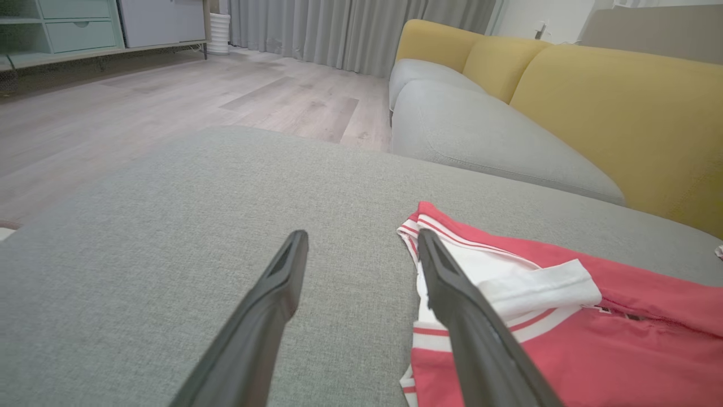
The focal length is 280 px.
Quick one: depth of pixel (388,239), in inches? 10.8 in
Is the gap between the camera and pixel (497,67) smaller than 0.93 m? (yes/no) no
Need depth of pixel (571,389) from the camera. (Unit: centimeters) 17.2 cm
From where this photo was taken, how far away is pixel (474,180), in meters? 0.439 m
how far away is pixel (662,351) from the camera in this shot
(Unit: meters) 0.206 m
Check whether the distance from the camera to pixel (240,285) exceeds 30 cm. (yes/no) no
